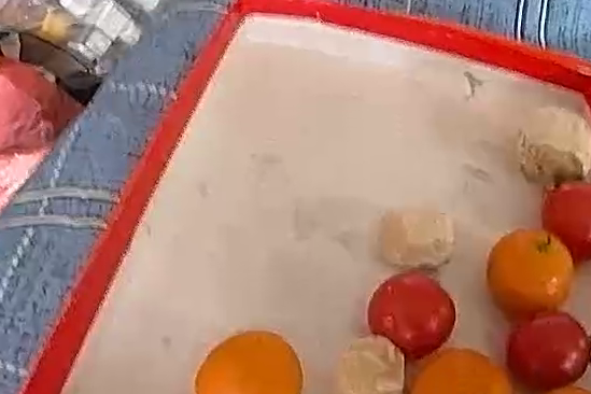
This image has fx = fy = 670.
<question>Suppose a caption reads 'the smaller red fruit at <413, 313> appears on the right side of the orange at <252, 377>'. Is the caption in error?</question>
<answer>No</answer>
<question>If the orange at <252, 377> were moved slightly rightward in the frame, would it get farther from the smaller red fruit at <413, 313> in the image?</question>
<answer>No</answer>
